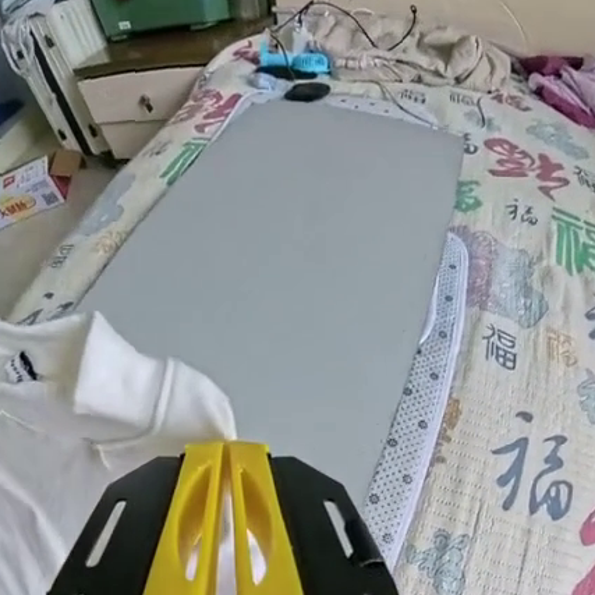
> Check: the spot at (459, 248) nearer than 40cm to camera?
no
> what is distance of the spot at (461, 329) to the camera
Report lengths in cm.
47.0
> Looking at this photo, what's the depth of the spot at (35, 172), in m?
1.388
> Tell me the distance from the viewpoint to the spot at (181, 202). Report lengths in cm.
63.2
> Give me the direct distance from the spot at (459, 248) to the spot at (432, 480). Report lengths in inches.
13.3
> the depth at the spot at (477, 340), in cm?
46.0
